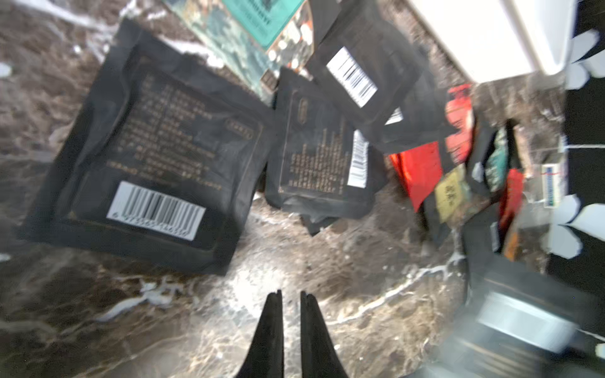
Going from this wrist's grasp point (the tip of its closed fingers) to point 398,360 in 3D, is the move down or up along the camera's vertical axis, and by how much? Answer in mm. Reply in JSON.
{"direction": "down", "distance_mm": 106}

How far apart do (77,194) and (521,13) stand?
0.919ft

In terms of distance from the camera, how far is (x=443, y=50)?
216 mm

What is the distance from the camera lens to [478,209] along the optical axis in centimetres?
27.6

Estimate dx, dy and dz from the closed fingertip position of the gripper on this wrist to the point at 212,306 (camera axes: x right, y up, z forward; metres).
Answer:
(-0.045, -0.011, 0.017)

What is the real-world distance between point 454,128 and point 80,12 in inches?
9.76

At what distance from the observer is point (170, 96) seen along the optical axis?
95mm

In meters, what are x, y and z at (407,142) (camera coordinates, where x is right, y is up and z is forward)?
(0.084, 0.029, 0.161)

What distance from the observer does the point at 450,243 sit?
0.790ft

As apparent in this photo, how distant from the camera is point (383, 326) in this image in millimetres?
187

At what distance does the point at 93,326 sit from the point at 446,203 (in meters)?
0.281

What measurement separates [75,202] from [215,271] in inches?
2.51

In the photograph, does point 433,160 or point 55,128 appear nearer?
point 55,128

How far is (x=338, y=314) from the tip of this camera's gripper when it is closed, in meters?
0.082

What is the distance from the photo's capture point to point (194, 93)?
10.0cm

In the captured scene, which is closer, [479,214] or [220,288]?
[220,288]

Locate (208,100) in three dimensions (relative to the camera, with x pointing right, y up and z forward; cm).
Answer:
(-4.3, 3.7, 10.3)

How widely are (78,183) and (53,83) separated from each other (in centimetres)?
3.6

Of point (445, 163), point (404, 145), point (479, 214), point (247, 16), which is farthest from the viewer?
point (479, 214)

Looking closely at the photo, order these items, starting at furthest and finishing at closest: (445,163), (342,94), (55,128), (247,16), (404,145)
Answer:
(445,163)
(404,145)
(342,94)
(247,16)
(55,128)

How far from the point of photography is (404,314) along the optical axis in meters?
0.202

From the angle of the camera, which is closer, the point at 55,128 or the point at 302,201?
the point at 55,128

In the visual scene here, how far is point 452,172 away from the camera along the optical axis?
23.1 centimetres

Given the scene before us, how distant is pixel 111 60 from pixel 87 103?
1.9 cm

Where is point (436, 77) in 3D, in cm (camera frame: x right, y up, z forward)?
(14.0, 9.9, 21.1)

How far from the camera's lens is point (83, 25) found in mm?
83

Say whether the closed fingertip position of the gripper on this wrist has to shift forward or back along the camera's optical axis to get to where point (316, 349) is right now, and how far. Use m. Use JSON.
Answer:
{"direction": "back", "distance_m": 0.031}
